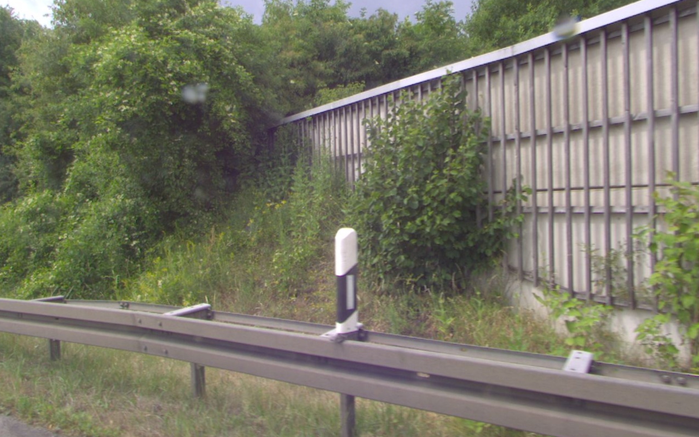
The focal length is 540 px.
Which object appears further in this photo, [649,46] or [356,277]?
[356,277]

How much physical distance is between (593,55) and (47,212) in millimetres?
10256

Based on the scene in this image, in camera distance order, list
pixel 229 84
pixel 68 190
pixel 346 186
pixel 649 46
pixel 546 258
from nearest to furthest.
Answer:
pixel 649 46 → pixel 546 258 → pixel 346 186 → pixel 229 84 → pixel 68 190

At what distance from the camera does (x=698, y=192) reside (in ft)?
11.7

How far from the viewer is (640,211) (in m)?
4.73

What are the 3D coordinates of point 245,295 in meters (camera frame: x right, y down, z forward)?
(-1.50, 1.06, 7.67)

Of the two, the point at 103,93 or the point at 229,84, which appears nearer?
the point at 103,93

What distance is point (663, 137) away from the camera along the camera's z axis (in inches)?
180

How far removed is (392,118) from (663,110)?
130 inches

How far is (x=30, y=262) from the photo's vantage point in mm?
10397

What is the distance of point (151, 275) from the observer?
29.2 ft

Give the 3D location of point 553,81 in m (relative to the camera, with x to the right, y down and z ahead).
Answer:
(2.01, -1.30, 5.38)

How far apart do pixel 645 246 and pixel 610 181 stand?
0.62 metres

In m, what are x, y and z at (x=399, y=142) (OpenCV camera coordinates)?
(0.65, -0.96, 7.08)

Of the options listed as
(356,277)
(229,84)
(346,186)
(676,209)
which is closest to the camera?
(676,209)

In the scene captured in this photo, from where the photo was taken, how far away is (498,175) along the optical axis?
6147 mm

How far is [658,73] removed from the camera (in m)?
4.52

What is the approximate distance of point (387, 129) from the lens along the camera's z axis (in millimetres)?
6618

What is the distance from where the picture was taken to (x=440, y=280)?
6077 millimetres

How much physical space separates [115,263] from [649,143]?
8.19 metres

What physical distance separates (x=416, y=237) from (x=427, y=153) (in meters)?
0.93

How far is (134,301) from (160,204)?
2819 millimetres
